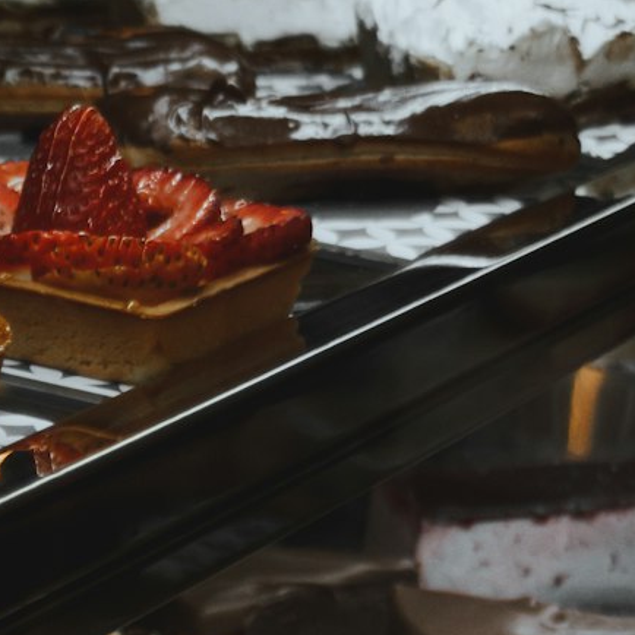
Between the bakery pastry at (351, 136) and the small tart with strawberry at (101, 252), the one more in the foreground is the small tart with strawberry.
